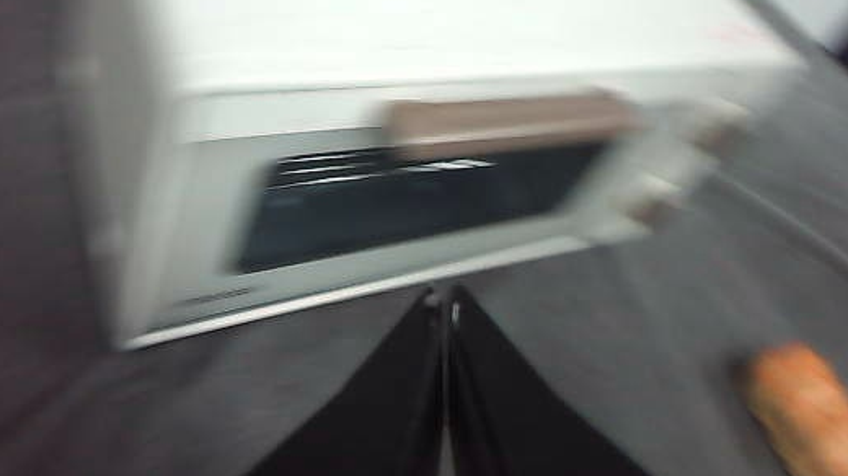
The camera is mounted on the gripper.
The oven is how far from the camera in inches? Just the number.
12.0

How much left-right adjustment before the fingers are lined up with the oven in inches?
0.8 to the left

